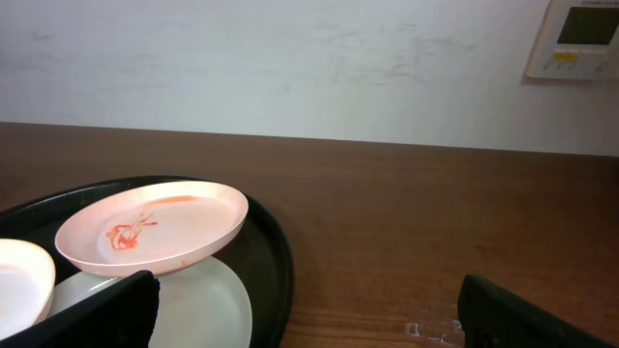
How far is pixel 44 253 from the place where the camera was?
27.0 cm

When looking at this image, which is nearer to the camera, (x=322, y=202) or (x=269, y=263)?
(x=269, y=263)

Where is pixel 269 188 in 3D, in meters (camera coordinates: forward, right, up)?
(0.465, -0.055, -0.023)

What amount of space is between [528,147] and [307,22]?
19.17 inches

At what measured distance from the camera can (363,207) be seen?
0.429 m

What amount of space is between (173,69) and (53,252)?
376 mm

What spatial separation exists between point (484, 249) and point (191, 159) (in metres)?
0.456

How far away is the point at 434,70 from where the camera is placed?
55.4 cm

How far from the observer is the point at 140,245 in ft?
1.038

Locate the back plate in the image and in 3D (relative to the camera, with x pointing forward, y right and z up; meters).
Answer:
(150,232), at (0.338, -0.169, -0.065)

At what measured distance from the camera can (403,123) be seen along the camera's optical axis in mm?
605

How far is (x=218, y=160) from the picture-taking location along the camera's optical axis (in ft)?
1.760

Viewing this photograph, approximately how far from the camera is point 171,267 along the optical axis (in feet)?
0.873

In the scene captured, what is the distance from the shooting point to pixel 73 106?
2.082ft

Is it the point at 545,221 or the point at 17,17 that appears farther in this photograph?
the point at 17,17

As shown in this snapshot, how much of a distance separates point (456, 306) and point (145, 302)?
0.288m

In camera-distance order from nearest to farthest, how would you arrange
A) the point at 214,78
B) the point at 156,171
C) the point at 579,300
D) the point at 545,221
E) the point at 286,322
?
the point at 286,322 < the point at 579,300 < the point at 545,221 < the point at 156,171 < the point at 214,78

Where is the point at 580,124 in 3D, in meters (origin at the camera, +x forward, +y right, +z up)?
(0.580, 0.512, 0.091)
